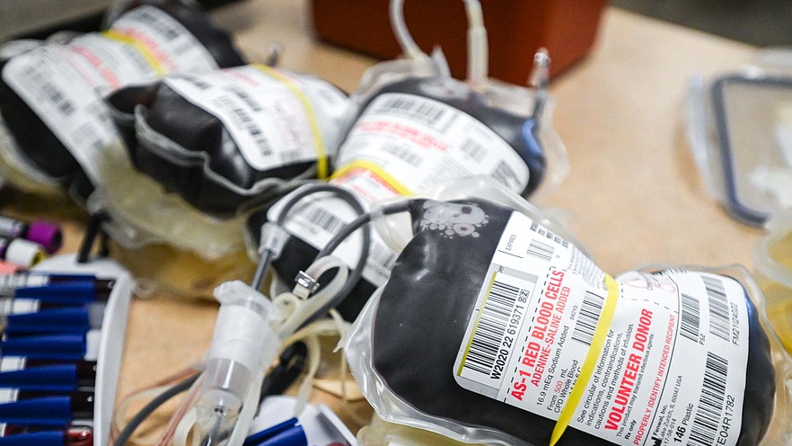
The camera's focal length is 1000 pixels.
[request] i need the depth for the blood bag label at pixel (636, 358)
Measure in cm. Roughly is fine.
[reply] ~37 cm.
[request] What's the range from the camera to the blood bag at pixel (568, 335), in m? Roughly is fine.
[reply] ~0.37 m.
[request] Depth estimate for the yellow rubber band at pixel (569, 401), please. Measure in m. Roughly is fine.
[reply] ~0.36 m.
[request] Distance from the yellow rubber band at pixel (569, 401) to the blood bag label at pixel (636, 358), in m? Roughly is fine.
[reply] ~0.03 m.
